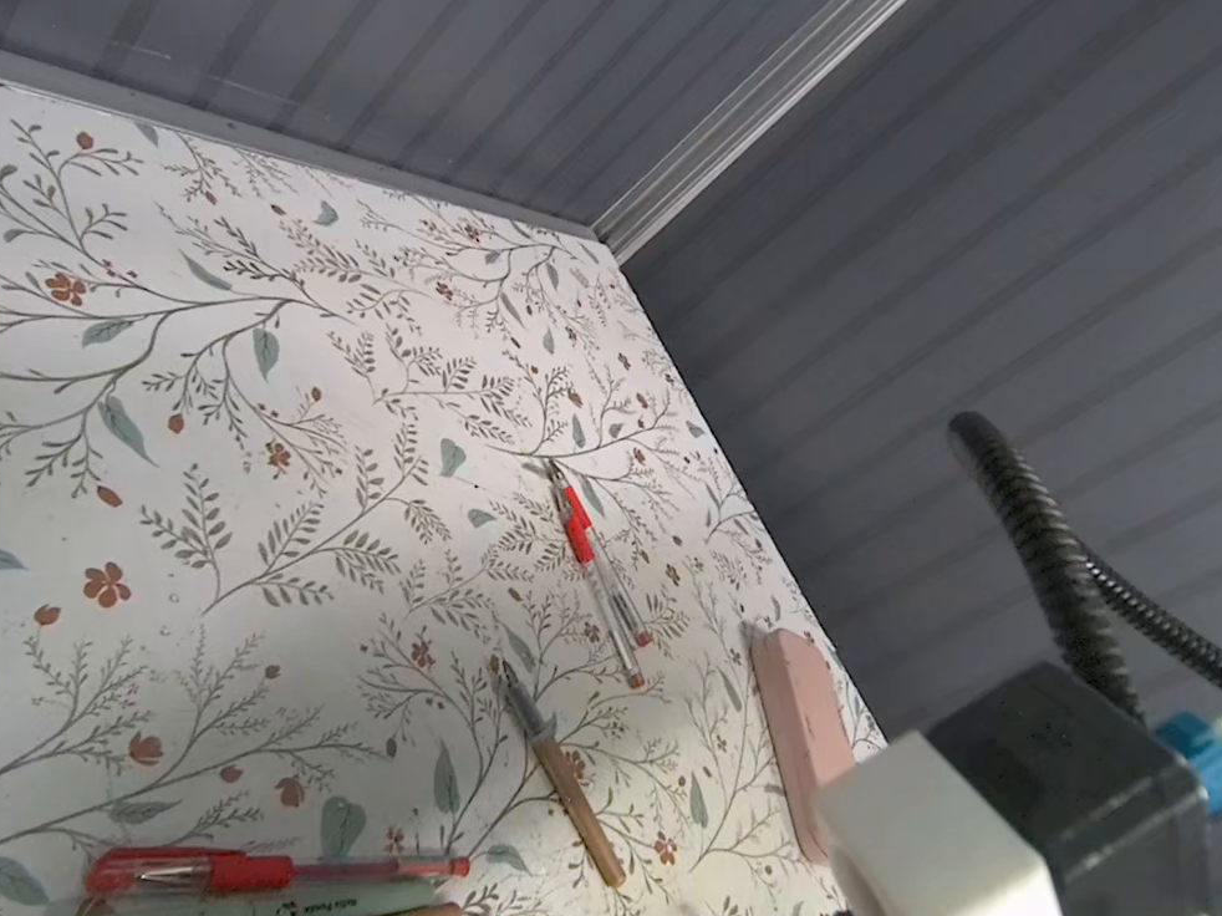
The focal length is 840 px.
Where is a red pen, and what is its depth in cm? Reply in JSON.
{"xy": [135, 868], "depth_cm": 26.8}
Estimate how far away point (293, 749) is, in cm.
33.6
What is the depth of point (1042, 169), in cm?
73.0
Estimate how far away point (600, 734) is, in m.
0.484
